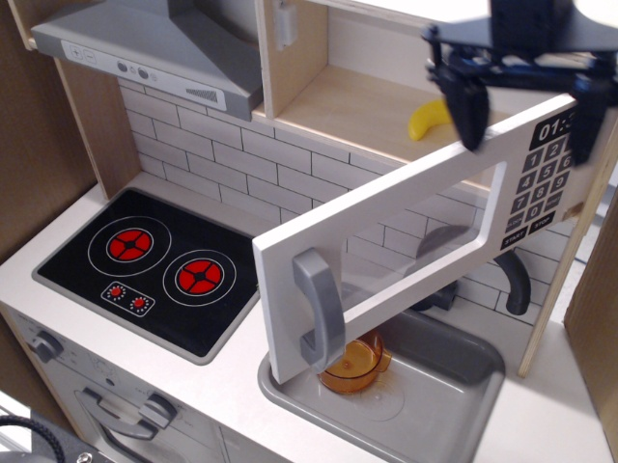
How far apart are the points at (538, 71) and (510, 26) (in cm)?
3.3
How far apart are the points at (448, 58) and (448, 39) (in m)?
0.012
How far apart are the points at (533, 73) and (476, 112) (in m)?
0.039
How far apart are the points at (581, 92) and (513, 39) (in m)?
0.039
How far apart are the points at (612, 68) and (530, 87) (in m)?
0.038
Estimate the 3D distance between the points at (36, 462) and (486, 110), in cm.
28.8
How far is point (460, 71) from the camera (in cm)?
29.5
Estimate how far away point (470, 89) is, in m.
0.299
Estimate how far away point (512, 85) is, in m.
0.293
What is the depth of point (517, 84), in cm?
29.1
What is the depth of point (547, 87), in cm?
28.3
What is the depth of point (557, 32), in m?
0.256
